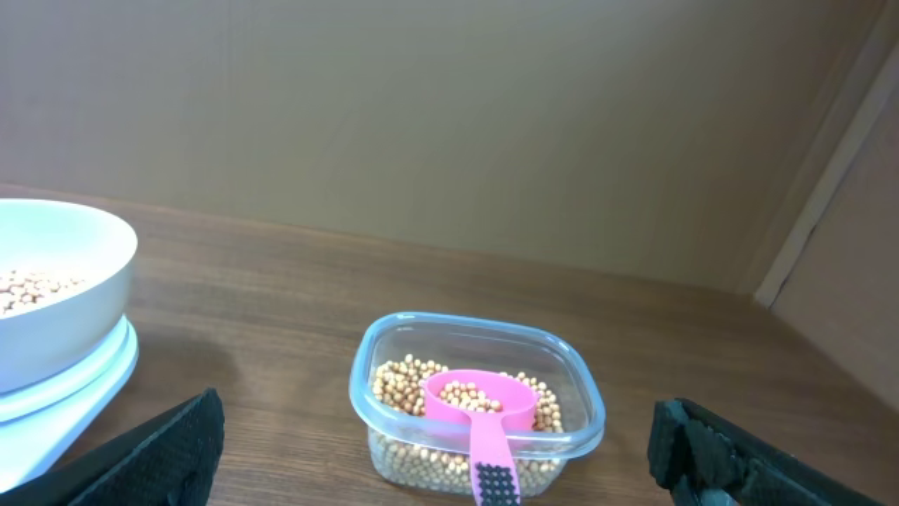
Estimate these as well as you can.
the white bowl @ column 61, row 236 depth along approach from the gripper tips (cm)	24.0
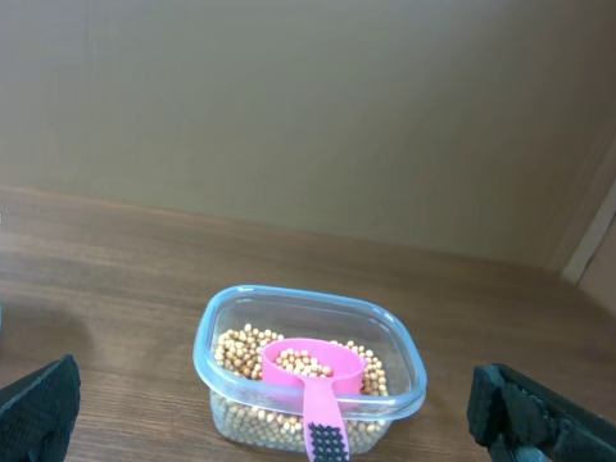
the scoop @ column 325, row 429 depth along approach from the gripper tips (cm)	7.7
